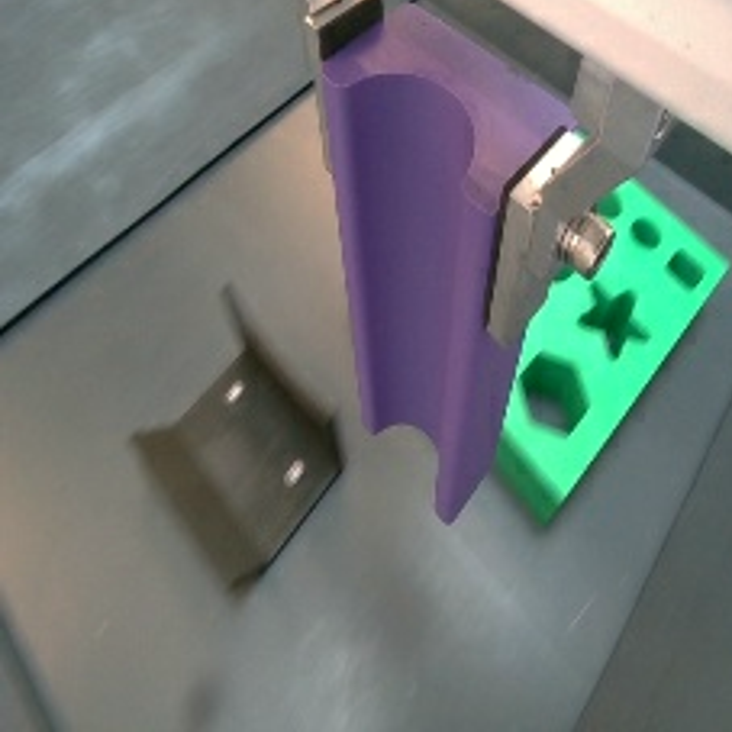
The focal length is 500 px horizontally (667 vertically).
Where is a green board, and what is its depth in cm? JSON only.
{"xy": [591, 349], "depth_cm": 38.9}
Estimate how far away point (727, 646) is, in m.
0.30
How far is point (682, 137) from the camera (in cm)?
52.0
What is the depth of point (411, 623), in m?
0.35
